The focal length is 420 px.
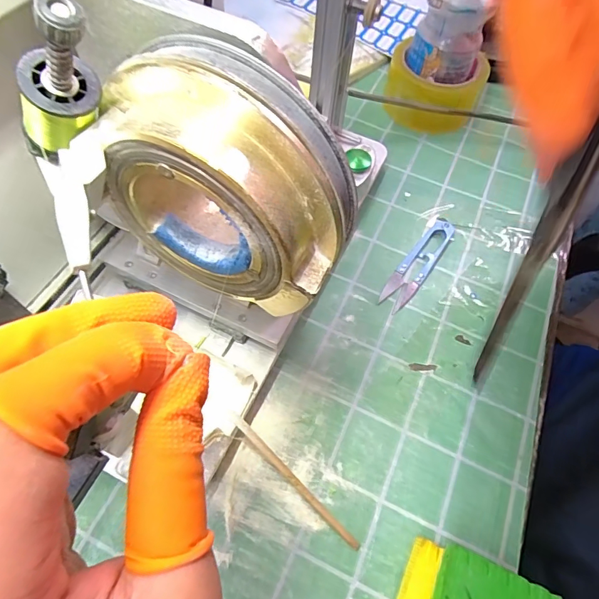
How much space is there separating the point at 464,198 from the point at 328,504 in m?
0.299

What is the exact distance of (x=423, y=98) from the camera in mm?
412

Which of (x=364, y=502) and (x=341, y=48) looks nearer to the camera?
(x=364, y=502)

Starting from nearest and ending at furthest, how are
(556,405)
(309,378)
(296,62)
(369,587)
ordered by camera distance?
(369,587) < (309,378) < (556,405) < (296,62)

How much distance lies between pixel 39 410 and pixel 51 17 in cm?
11.7

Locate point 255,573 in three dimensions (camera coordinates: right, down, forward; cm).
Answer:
(-2.6, 16.2, 24.8)

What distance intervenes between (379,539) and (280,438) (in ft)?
0.283

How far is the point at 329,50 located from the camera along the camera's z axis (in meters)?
0.321

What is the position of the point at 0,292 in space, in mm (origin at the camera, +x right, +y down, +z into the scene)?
(-153, -3, 215)

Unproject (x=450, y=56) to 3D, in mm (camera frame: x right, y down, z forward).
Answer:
(142, -229, 396)

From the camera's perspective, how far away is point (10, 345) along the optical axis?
10.6 centimetres

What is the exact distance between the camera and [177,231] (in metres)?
0.205

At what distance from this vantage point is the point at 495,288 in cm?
35.4

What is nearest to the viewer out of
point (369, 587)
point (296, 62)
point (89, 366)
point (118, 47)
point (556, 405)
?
point (89, 366)

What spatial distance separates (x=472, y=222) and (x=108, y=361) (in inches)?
14.25

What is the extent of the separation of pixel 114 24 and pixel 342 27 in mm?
191

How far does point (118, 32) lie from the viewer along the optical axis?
0.566 ft

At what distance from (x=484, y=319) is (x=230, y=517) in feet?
0.783

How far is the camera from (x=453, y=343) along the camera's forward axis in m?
0.328

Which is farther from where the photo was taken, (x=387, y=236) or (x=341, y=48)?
(x=387, y=236)

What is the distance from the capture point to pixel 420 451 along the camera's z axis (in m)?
0.287

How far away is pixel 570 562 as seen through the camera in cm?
27.1

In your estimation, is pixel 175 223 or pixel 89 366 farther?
pixel 175 223
